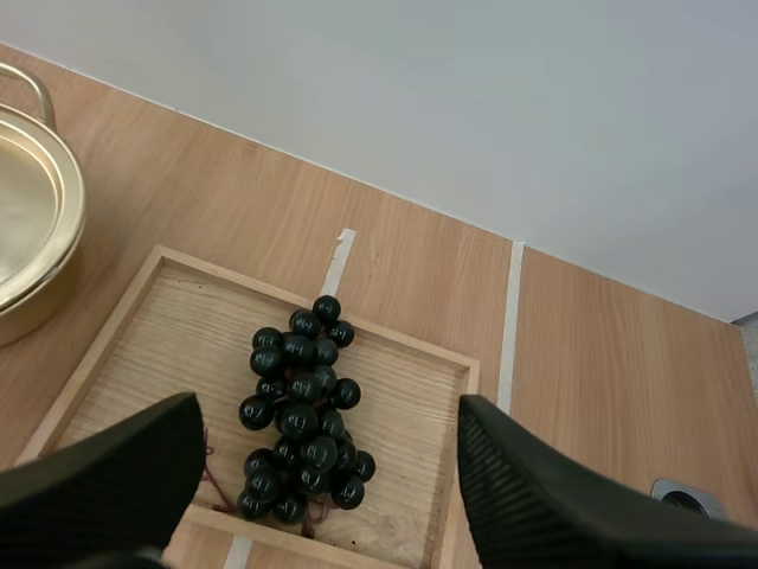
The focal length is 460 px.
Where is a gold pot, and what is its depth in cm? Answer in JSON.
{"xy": [40, 172], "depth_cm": 28.8}
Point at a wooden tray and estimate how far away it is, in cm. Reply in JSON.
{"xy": [180, 328], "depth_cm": 32.7}
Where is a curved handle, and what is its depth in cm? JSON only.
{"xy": [45, 106], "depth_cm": 29.9}
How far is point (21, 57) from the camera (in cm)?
40.6
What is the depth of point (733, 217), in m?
0.379
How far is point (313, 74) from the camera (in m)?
0.358
